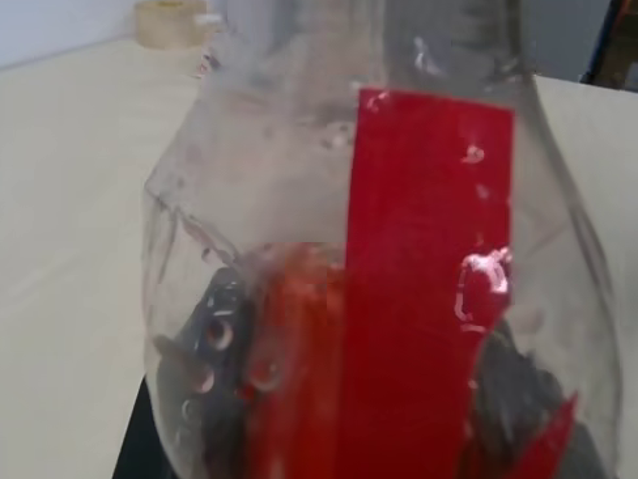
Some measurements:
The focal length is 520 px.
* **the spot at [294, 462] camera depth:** 57 millimeters
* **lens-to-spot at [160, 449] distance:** 61 millimeters
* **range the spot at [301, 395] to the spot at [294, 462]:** 7 millimeters
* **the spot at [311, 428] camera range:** 58 millimeters
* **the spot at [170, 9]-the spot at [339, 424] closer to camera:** The spot at [339, 424]
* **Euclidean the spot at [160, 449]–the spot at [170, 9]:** 772 millimeters
